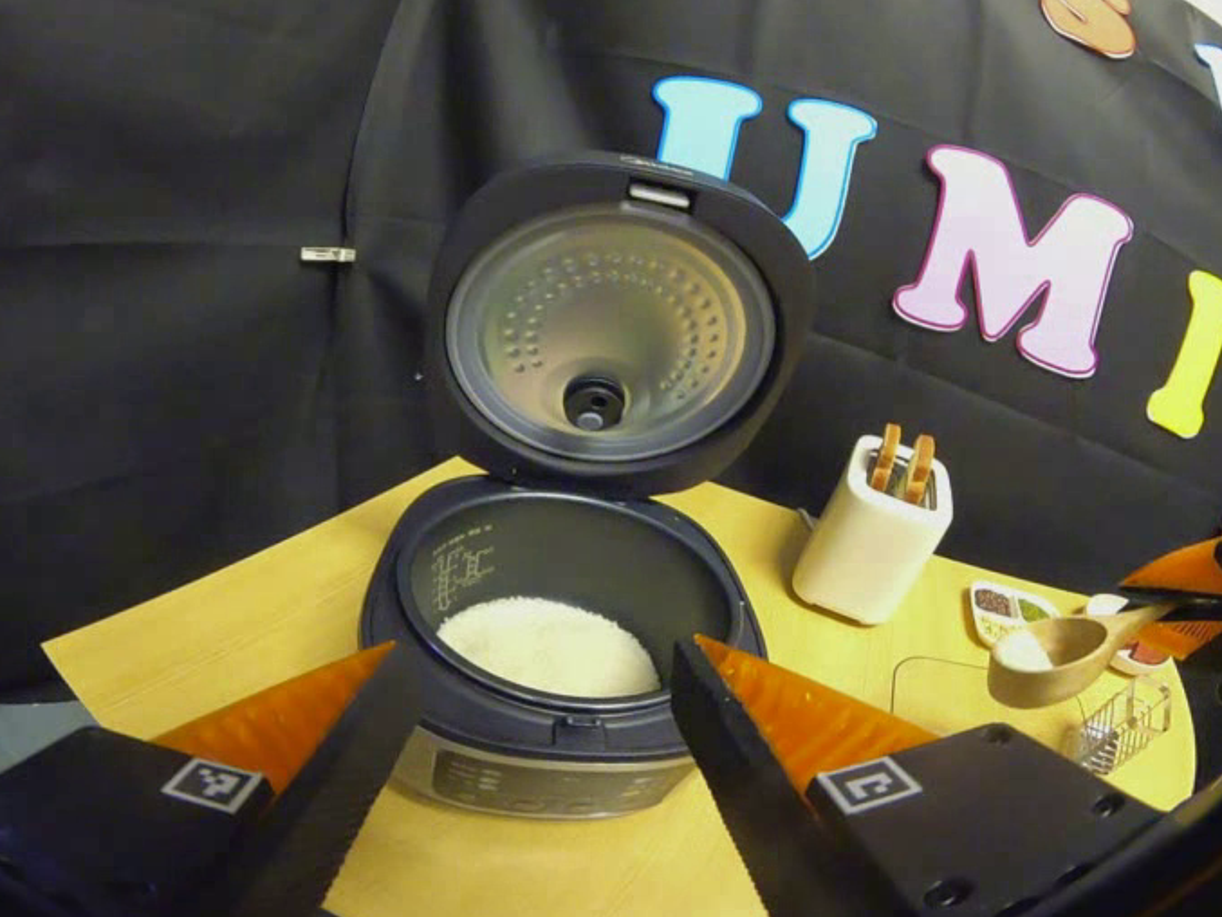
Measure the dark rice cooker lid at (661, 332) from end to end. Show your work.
Actual size ≈ 22.9 cm
Endpoints: (428, 299), (798, 352)
Size in the image = √((798 − 428)² + (352 − 299)²) = 374 px
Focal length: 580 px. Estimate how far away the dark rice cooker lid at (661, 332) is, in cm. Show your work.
Depth = focal length × actual size ÷ size in the image = 580 × 22.9 ÷ 374 = 35.5 cm
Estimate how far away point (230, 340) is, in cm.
81.3
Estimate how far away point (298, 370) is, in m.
0.958
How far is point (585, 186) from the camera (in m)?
0.280
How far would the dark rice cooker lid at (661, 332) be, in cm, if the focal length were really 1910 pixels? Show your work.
Depth = focal length × actual size ÷ size in the image = 1910 × 22.9 ÷ 374 = 116.9 cm
